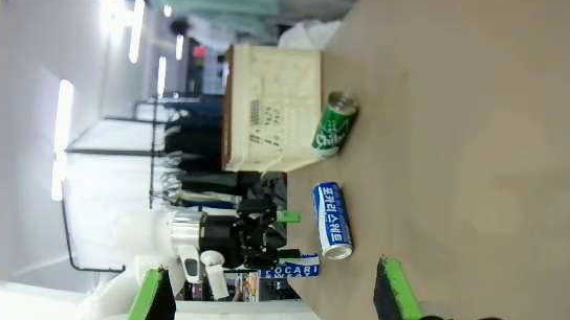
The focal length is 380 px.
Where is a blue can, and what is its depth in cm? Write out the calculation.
Location: (334, 222)
Edge pixels: (325, 183), (339, 258)
Size in the image = √((339 - 325)² + (258 - 183)²) = 76 px
Real size ≈ 13.4 cm
Distance = focal length · real size / size in the image = 380 · 13.4 / 76 = 67.0 cm
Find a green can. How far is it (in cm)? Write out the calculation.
Location: (334, 126)
Edge pixels: (320, 120), (349, 130)
Size in the image = √((349 - 320)² + (130 - 120)²) = 31 px
Real size ≈ 5.3 cm
Distance = focal length · real size / size in the image = 380 · 5.3 / 31 = 65.0 cm
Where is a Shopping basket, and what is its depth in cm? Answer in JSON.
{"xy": [277, 119], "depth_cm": 81.3}
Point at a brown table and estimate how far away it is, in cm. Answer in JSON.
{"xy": [469, 104], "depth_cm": 32.3}
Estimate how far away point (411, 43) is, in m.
0.440
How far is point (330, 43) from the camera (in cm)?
78.5
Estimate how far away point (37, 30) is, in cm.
256.3
